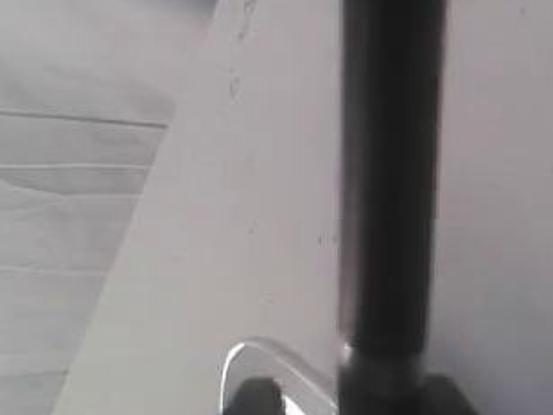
Of the point at column 124, row 133 and the point at column 516, row 83, the one with the larger depth is the point at column 124, row 133.
Measured in 3D, the distance from the point at column 516, row 83 to the point at column 464, row 286 is 5 cm.
The photo places the point at column 510, row 164 at a depth of 20 cm.
In this image, the depth of the point at column 526, row 282 is roughly 19 cm.
The camera is separated from the point at column 444, row 130 by 22 cm.
